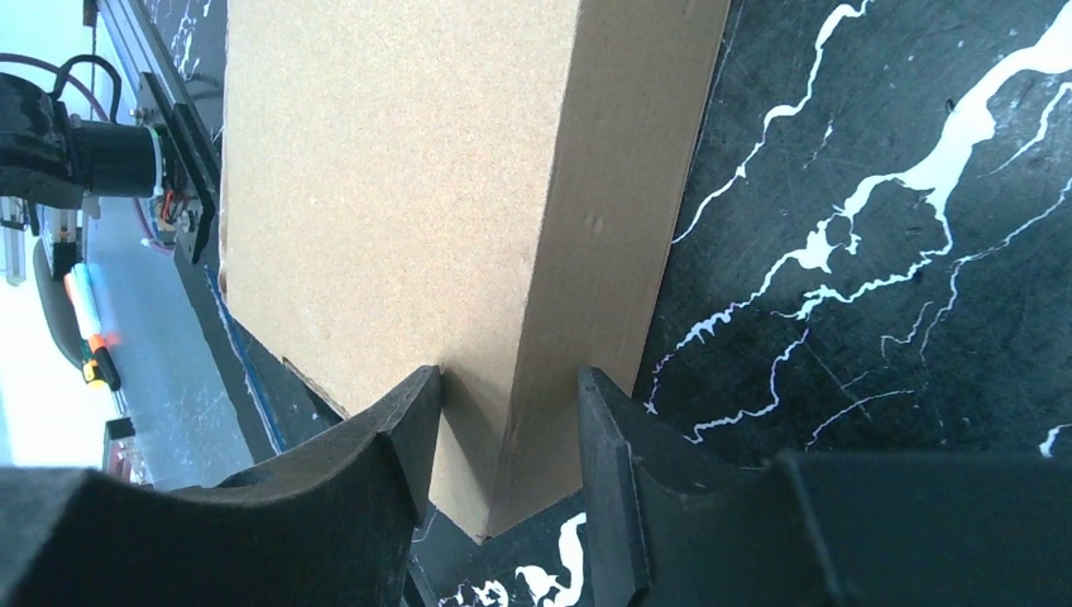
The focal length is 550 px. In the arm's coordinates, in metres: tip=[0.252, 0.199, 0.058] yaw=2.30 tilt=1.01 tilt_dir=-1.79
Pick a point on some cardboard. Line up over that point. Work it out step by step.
Cardboard: pixel (459, 144)
Going straight down, the gripper lands at: (508, 373)
Gap right in the image ~ -0.001 m
Gap up in the image ~ 0.059 m
Image right, in the arm's axes = (cos(yaw), sin(yaw)) = (cos(2.30), sin(2.30)) = (-0.666, 0.746)
Image up, in the arm's axes = (-sin(yaw), cos(yaw)) = (-0.746, -0.666)
Move = gap right * image right + gap up * image up = -0.001 * (-0.666, 0.746) + 0.059 * (-0.746, -0.666) = (-0.043, -0.040) m
Target = tip + move = (0.252, 0.199) + (-0.043, -0.040) = (0.209, 0.159) m
Distance to move = sqrt((-0.043)**2 + (-0.040)**2) = 0.059 m
Already lined up (within 0.02 m)? 0.059 >= 0.02, so no
